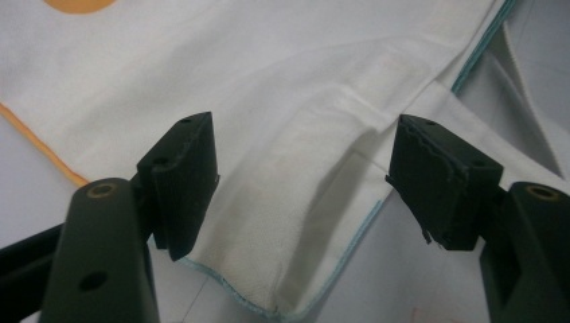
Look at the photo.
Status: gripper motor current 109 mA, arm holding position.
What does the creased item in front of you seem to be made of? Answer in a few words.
Soft woven fabric
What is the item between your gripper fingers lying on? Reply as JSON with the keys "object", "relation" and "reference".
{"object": "white cloth", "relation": "on", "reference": "pale flat surface"}
Depth to pixel column 166, row 123, please. Round it.
~15 cm
Which of pixel column 108, row 77 and the hem at column 355, row 241 is at the front, depth-wise?
the hem at column 355, row 241
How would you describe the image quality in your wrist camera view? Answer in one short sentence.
The image is a little soft and grainy, with dim lighting.
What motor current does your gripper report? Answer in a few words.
109 mA
the depth at pixel column 351, row 211? Round it.
~13 cm
